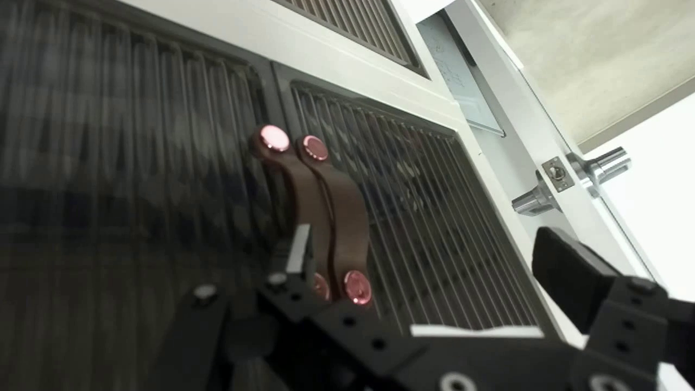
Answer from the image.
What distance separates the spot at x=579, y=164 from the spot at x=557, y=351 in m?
About 0.683 metres.
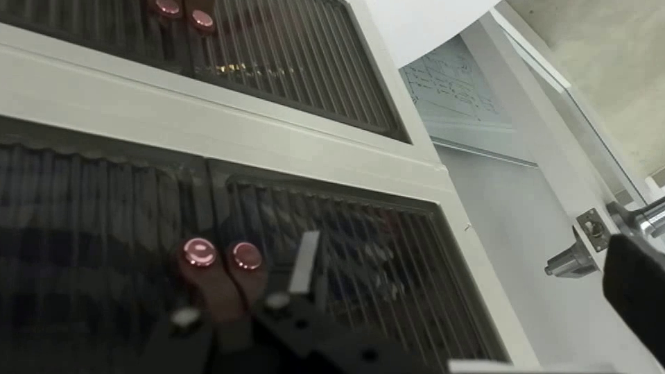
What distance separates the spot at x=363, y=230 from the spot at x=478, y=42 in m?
About 0.655 metres.
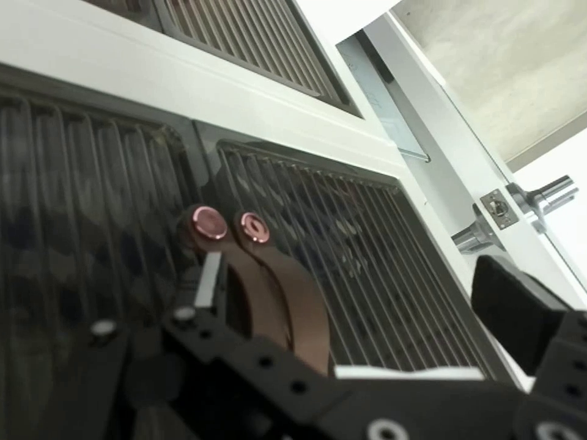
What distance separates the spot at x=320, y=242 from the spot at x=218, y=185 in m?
About 0.072 metres.
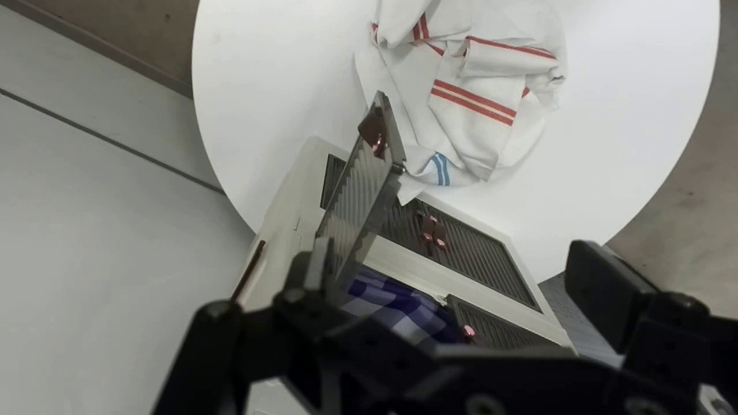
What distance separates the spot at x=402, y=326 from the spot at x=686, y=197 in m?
About 1.687 metres.
